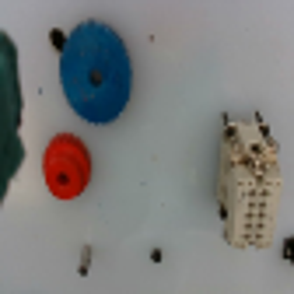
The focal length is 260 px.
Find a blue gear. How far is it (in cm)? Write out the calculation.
Pixel: (96, 71)
Opposite edges: (96, 22), (96, 120)
Apparent size = 120 - 22 = 98 px
Real size ≈ 12.2 cm
Depth = focal length × real size / apparent size = 260 × 12.2 / 98 = 32.4 cm
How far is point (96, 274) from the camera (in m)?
0.412
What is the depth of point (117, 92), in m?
0.314
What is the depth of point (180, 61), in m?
0.304
